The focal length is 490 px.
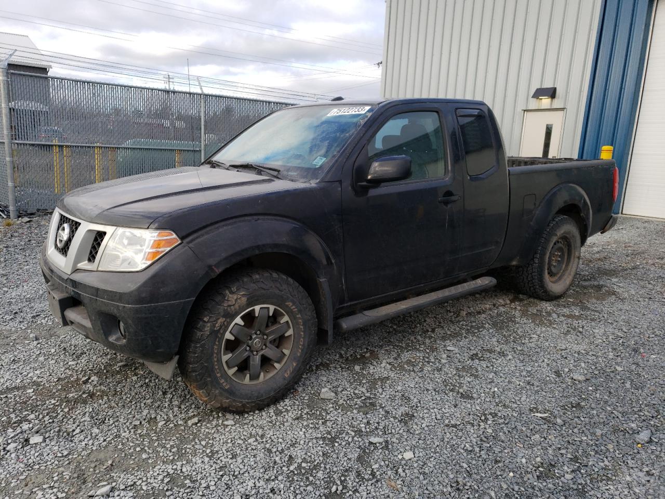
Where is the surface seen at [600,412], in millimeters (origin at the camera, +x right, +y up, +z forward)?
(1637, -996, 2975)

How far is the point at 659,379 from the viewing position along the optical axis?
3410 mm

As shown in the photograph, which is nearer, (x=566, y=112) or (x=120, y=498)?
(x=120, y=498)

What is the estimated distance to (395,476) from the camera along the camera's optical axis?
2.39 metres

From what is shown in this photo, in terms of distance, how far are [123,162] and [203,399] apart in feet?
25.8

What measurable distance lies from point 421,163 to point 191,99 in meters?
8.08

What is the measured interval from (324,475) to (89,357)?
80.7 inches

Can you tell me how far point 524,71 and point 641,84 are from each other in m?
2.52

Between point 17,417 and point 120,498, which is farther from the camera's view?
point 17,417

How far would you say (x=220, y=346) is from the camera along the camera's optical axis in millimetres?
2686

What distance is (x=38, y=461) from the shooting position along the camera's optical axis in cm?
241

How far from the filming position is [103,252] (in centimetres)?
255

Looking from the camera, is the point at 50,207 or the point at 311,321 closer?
the point at 311,321

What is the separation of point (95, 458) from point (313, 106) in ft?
9.43

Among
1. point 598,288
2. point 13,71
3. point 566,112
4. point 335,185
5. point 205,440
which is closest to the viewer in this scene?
point 205,440

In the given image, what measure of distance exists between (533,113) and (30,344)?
1134 centimetres

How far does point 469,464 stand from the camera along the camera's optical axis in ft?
8.11

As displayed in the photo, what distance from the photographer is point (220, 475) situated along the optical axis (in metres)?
2.36

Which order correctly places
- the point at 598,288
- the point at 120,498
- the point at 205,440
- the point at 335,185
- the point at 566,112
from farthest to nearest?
the point at 566,112 > the point at 598,288 > the point at 335,185 > the point at 205,440 > the point at 120,498

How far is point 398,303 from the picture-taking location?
143 inches

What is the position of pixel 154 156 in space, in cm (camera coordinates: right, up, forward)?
(-359, 188, 982)

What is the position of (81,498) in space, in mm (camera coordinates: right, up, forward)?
(-1126, -1119, 2186)

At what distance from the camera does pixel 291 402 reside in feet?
9.94
